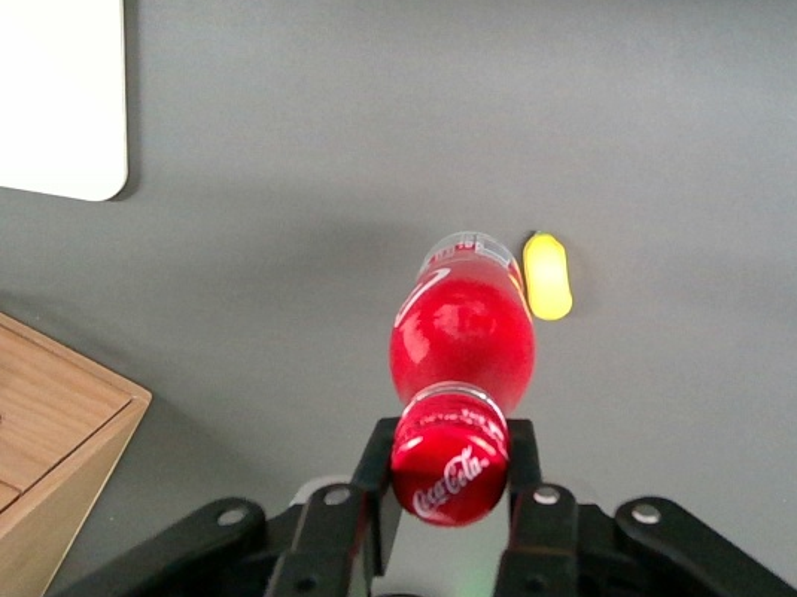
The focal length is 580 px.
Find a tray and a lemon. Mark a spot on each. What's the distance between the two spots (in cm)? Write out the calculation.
Tray: at (57, 45), depth ~ 51.4 cm
Lemon: at (547, 276), depth ~ 53.8 cm
Difference across the image ~ 49.2 cm
Depth difference = 53.8 - 51.4 = 2.4 cm
Distance = sqrt(difference across the image**2 + depth difference**2) = sqrt(49.2**2 + 2.4**2) = 49.3 cm
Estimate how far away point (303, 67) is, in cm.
52.3
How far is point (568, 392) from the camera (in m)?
0.625
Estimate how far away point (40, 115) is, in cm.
53.4
